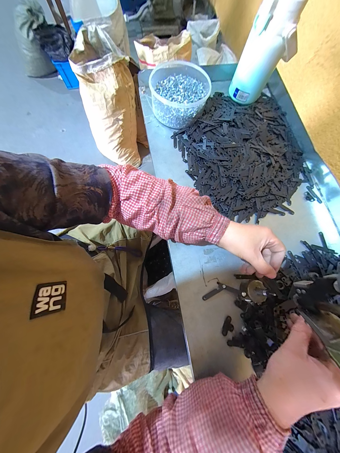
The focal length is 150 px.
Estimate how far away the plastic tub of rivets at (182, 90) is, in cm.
40.1
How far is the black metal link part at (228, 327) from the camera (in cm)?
28.2
